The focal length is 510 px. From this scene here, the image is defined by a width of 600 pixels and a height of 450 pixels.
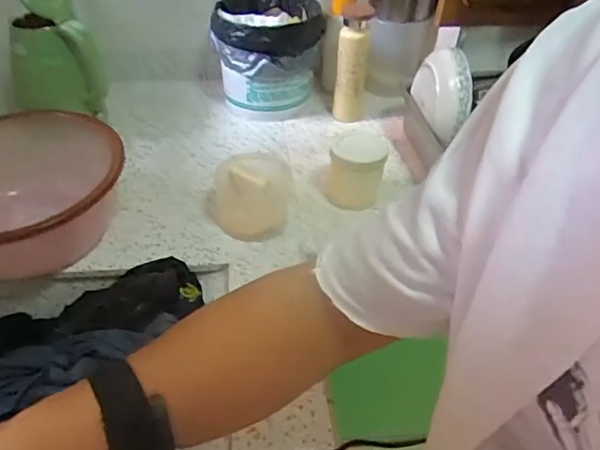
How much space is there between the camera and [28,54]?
0.803m

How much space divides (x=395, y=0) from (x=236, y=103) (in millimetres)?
368

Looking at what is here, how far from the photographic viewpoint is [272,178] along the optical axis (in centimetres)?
78.7

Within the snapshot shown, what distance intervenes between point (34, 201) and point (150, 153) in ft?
0.725

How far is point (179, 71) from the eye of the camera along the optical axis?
112.8cm

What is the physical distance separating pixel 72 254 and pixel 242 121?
437 millimetres

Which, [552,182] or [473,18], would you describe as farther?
[473,18]

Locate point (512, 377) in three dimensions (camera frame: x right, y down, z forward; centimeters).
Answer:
(9.8, 7.1, 25.3)

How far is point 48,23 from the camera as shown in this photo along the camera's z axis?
2.565 ft

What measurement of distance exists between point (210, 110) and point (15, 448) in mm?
831

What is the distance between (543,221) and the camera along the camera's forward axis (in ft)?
0.769

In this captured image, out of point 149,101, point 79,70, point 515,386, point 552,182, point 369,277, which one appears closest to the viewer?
point 552,182

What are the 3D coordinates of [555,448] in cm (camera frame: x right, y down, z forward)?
(11.2, 9.9, 24.3)

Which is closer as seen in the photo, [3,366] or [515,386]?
[515,386]

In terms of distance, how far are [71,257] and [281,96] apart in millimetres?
498

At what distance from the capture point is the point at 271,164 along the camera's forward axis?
0.808 metres

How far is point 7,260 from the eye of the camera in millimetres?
663

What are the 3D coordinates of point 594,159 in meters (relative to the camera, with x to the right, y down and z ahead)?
(0.119, -0.027, 0.217)

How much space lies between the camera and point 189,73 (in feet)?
3.707

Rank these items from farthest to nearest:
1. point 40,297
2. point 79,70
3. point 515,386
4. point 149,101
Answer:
point 149,101 → point 79,70 → point 40,297 → point 515,386

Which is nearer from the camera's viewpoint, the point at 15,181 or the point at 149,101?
the point at 15,181

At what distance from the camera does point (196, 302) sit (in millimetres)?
687

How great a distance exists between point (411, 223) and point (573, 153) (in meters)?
0.107
